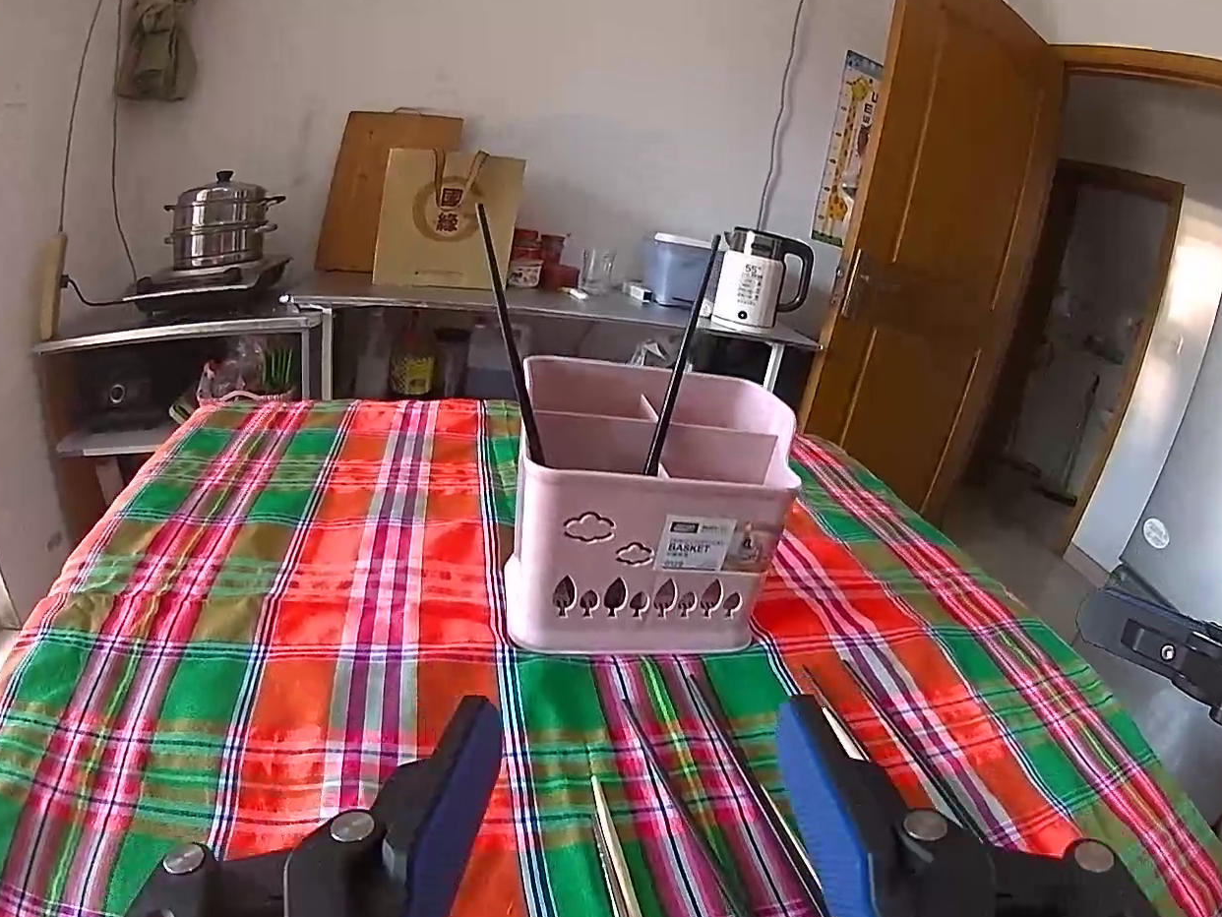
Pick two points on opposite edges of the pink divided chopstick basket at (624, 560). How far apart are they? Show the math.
Real size ≈ 14.2 cm
Edges: (516, 501), (783, 526)
Size in pixels = √((783 − 516)² + (526 − 501)²) = 268 px
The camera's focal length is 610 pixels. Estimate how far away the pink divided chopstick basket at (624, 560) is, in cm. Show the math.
Depth = focal length × real size ÷ size in pixels = 610 × 14.2 ÷ 268 = 32.3 cm
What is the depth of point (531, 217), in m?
1.422
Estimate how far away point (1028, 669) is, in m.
0.387
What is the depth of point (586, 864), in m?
0.224
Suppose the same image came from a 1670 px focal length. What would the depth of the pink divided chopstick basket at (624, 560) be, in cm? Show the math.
Depth = focal length × real size ÷ size in pixels = 1670 × 14.2 ÷ 268 = 88.5 cm
